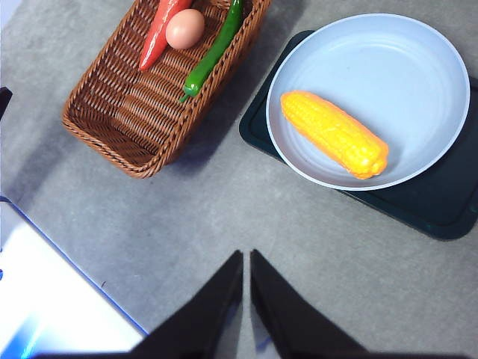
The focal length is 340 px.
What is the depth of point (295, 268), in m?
0.35
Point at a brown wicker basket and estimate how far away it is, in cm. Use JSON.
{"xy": [112, 112], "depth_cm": 49.4}
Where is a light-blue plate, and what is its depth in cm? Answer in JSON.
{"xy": [418, 51], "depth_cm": 35.7}
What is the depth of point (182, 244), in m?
0.41
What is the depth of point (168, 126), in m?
0.45
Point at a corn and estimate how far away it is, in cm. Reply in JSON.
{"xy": [334, 132], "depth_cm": 33.1}
